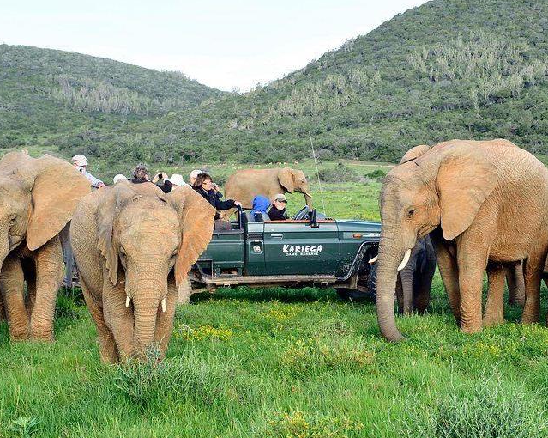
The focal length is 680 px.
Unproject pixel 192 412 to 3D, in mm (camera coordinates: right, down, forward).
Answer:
(-667, 1581, 5616)

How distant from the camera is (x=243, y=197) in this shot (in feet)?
71.8

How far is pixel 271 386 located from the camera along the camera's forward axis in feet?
21.2

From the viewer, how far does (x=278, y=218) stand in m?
13.1

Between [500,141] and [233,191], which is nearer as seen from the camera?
[500,141]

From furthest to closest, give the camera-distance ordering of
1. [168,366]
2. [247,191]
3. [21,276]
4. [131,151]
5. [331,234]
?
[131,151] → [247,191] → [331,234] → [21,276] → [168,366]

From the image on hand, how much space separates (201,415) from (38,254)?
4.83 meters

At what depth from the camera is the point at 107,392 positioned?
6.04m

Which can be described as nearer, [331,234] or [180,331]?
[180,331]

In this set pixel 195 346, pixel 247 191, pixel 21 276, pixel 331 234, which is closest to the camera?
pixel 195 346

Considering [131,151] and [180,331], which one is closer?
[180,331]

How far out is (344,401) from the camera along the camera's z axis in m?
5.79

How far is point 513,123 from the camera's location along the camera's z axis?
209 ft

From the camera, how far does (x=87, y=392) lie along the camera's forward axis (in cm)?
624

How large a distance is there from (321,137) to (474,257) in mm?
57741

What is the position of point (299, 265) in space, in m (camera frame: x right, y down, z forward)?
(0.44, 0.80, 11.69)

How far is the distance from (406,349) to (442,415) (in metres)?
3.46

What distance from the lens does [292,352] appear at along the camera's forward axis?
292 inches

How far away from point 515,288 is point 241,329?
18.0ft

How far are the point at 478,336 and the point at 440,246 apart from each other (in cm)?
157

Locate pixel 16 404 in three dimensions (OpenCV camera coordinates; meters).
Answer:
(-2.32, 1.67, 6.17)

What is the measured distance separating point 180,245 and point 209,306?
461 centimetres

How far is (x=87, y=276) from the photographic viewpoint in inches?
308
